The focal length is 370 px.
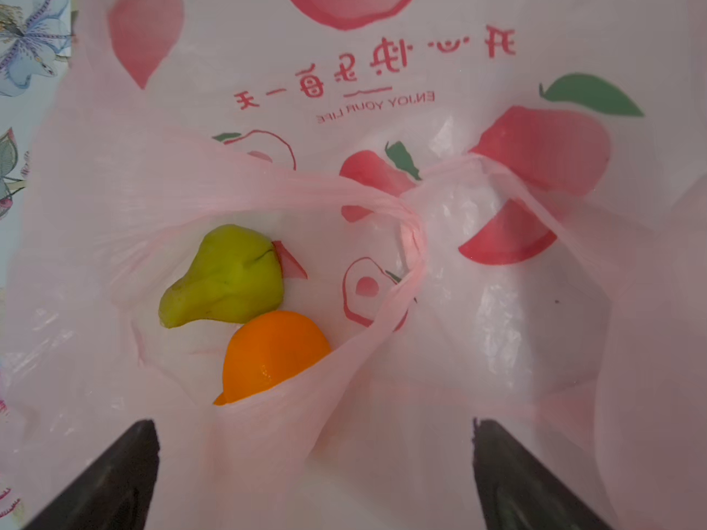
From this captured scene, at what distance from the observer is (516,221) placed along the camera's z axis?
183 millimetres

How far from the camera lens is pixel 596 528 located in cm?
7.0

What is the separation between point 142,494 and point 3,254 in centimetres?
48.3

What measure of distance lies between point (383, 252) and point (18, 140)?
0.502m

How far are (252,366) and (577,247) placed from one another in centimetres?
17.7

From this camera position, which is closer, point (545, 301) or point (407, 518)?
point (545, 301)

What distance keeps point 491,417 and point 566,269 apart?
8.4 cm

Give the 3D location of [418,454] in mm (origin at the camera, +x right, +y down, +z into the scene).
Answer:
(38, 109, 243)

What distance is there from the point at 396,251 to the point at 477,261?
0.150 ft

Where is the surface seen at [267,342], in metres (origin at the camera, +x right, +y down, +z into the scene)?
(-0.054, 0.044, 0.226)

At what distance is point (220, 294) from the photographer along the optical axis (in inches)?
9.81

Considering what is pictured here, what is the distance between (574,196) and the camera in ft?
0.557

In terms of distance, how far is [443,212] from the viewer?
0.201 metres

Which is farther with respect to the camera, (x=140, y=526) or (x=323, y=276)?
(x=323, y=276)

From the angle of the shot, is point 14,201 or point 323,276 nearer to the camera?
point 323,276

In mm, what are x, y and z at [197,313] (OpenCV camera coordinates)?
(-112, 32, 254)

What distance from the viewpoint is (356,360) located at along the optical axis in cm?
24.7

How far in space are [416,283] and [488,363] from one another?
2.05 inches

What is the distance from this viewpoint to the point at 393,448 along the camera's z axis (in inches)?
9.93

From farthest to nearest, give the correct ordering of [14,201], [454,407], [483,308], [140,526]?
[14,201]
[454,407]
[483,308]
[140,526]

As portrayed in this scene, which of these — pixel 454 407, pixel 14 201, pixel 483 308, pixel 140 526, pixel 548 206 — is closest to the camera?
pixel 140 526

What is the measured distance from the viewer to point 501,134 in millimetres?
178

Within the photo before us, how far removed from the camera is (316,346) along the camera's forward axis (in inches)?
9.29
